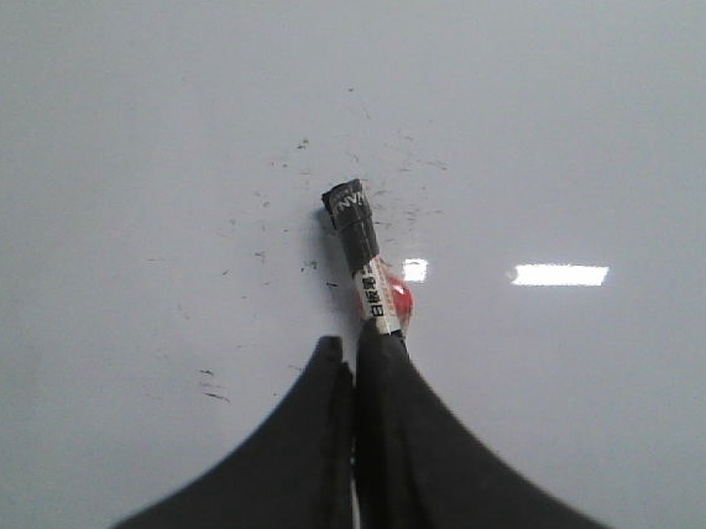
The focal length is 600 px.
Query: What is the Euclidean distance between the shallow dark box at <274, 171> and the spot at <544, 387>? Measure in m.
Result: I'd need a view that shows the shallow dark box, and this one doesn't.
Query: Locate a marker and estimate the distance from the camera (m).
Result: <369, 260>, 0.302 m
Query: If you stretched a string from the spot at <625, 220> straight to the spot at <5, 171>, how long would it be? Measure in m.
Result: around 0.345 m
